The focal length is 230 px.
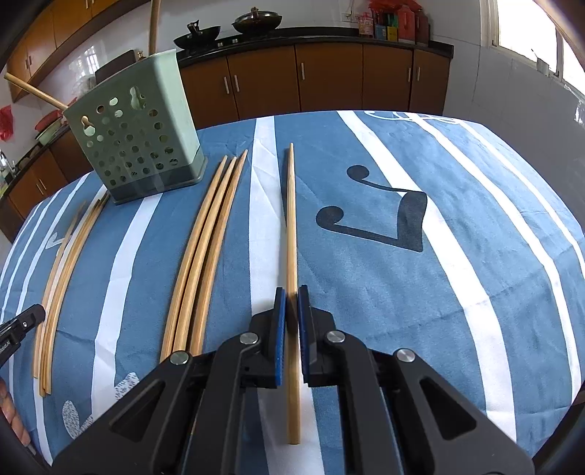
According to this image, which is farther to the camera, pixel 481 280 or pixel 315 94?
pixel 315 94

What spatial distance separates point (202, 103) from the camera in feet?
3.57

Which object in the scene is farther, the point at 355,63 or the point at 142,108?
the point at 355,63

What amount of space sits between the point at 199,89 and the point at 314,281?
136.1cm

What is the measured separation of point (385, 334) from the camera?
0.11 m

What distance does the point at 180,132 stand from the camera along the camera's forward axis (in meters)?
0.18

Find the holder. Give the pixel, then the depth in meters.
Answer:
(135,145), 0.174 meters

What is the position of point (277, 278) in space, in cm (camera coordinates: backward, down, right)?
(-14.2, 2.6, -1.0)

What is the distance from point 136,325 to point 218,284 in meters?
0.07

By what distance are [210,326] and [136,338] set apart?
0.06 meters

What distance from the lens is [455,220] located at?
0.16m

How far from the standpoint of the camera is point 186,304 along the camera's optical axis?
5.05 inches

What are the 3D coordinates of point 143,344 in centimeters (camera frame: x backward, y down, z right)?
(-11.5, 7.2, -10.0)

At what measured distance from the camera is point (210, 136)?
301mm

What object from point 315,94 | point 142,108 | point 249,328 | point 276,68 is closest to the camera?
point 249,328

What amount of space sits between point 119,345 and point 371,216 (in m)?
0.22

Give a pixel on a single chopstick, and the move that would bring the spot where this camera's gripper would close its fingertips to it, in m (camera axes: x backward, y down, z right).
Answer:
(291, 227), offset (-0.034, -0.044, -0.002)

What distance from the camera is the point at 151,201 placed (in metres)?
0.21

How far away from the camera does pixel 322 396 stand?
94 millimetres
